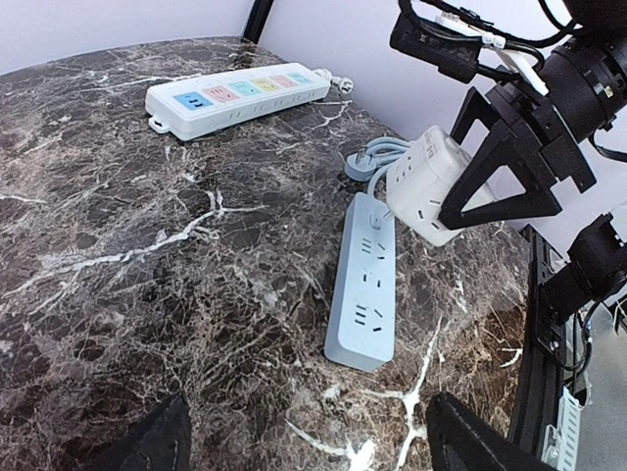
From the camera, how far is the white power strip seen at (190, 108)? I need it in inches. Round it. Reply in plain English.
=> The white power strip seen at (190, 108) sits 12 in from the camera.
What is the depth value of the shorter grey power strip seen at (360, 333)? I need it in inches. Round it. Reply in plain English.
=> The shorter grey power strip seen at (360, 333) has a depth from the camera of 9 in.
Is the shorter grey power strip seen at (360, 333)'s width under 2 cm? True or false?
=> False
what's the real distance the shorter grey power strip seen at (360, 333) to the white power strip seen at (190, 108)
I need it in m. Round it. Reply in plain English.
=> The distance of the shorter grey power strip seen at (360, 333) from the white power strip seen at (190, 108) is about 0.27 m.
